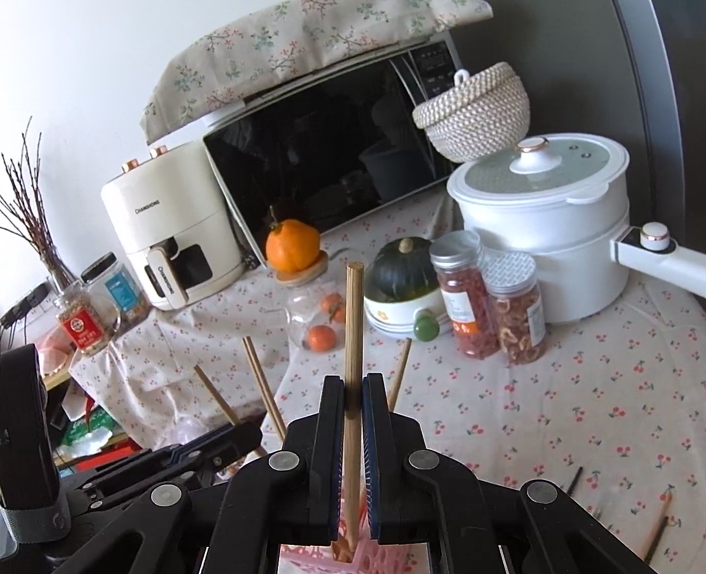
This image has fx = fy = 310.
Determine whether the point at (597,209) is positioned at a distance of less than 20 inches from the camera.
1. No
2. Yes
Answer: 2
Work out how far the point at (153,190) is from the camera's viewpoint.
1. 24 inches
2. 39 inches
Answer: 1
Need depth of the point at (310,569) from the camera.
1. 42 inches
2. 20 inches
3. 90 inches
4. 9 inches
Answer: 4
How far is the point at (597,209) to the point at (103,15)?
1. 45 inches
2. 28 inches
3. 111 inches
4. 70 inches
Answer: 1
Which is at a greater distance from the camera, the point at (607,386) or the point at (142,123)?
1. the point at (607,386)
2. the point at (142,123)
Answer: 2
